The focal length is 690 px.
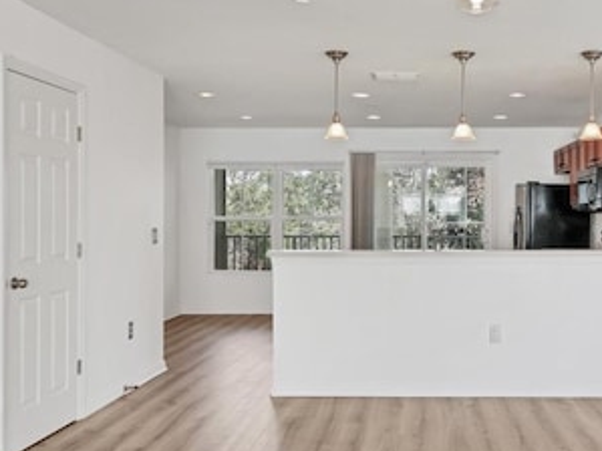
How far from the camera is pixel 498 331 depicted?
4.86m

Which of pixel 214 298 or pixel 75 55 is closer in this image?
pixel 75 55

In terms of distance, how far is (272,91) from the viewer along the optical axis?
6.42m

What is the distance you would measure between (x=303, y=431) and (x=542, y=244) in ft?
14.5

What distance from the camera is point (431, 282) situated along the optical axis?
496cm

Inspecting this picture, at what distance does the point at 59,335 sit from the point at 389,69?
295 centimetres

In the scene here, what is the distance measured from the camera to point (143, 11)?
13.3 feet

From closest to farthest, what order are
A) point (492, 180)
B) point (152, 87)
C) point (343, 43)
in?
point (343, 43)
point (152, 87)
point (492, 180)

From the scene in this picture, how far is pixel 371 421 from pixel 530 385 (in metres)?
1.29

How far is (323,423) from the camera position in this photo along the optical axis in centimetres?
438

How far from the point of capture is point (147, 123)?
5.72 metres

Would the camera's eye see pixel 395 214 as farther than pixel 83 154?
Yes

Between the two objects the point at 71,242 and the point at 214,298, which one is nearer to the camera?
the point at 71,242

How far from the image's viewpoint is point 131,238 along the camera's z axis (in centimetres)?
542

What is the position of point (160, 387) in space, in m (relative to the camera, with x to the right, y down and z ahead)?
(-1.04, 1.23, 5.48)

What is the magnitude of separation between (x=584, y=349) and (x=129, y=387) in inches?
132

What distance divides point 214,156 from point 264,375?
4.16 meters

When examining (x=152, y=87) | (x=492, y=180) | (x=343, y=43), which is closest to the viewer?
(x=343, y=43)

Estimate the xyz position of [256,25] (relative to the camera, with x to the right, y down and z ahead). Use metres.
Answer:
(-0.25, -1.19, 4.22)

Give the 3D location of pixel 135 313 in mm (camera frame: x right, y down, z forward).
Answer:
(-1207, 660, 5457)

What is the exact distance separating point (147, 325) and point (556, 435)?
326 centimetres

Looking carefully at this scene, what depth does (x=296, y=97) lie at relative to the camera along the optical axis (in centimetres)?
669

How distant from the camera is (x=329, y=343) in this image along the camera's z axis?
5078 millimetres
